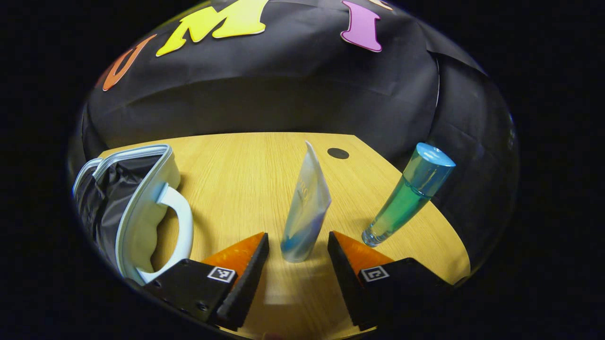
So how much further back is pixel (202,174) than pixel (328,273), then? Around 10.1 cm deeper.
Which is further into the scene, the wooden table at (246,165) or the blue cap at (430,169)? the wooden table
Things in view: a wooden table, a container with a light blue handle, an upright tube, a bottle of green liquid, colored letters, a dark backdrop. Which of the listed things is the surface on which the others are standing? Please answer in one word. Table
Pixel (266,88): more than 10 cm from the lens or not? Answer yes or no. yes
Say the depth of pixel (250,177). I'd estimate 23.5 cm.
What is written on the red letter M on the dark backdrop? The letter M on the dark backdrop is yellow, not red, and no writing is visible on it.
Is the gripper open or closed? The gripper is open, with a gap between its two fingers.
